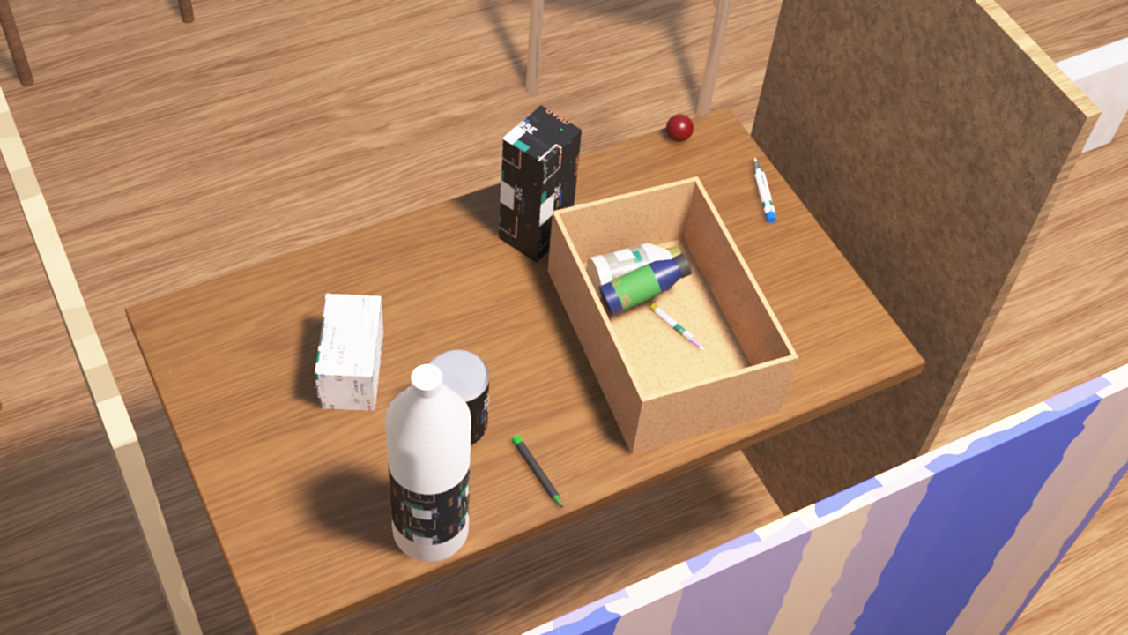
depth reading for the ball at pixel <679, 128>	2.03 m
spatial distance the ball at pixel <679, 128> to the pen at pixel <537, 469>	0.58 m
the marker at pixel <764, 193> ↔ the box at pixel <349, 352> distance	0.64 m
